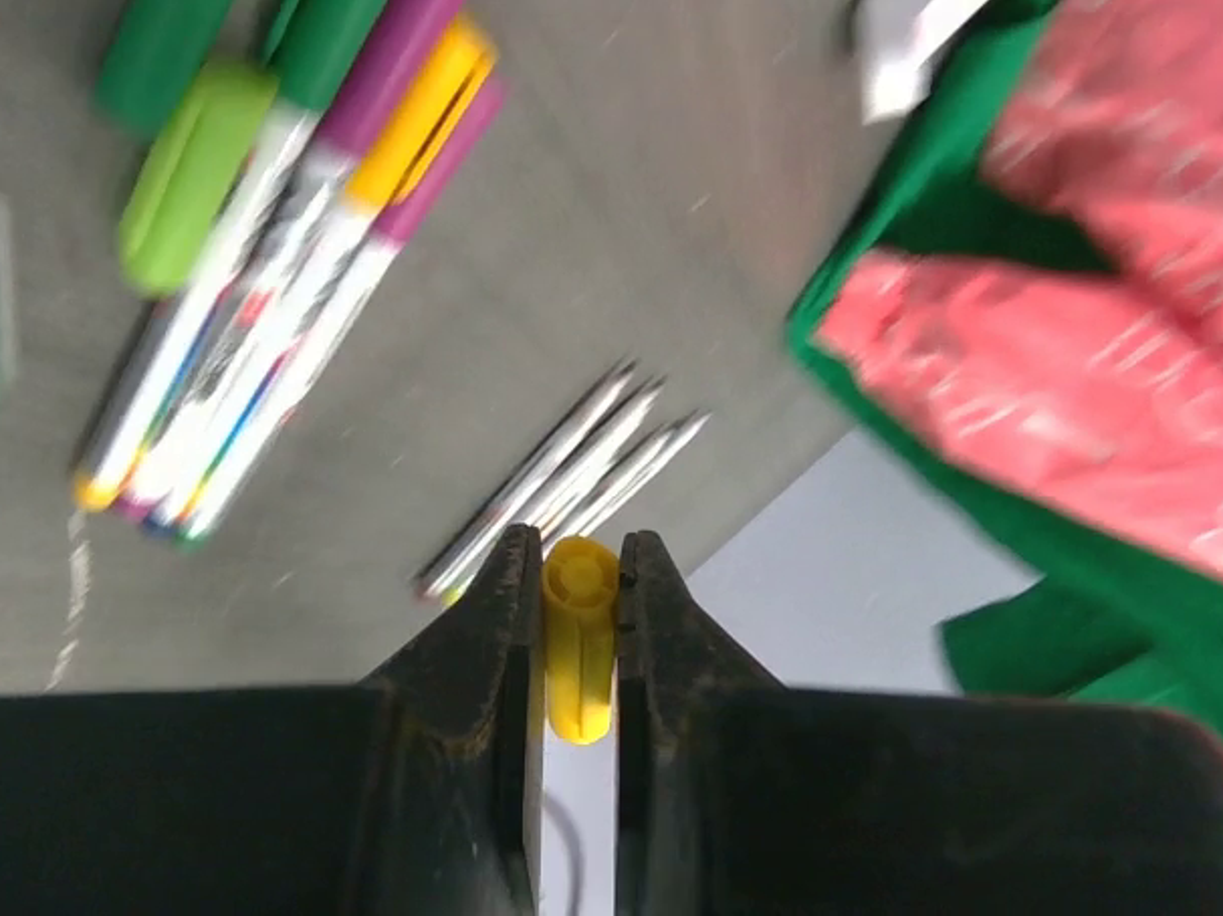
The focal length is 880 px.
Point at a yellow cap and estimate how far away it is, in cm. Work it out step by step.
Location: (453, 73)
Endpoints: (368, 207), (480, 32)
Size in the image = sqrt((480 - 368)^2 + (207 - 32)^2) = 208 px
True size: about 4.0 cm
Distance = focal length * true size / size in the image = 880 * 4.0 / 208 = 16.9 cm
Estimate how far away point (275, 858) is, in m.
0.030
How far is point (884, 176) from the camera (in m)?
0.376
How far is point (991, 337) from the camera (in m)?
0.394
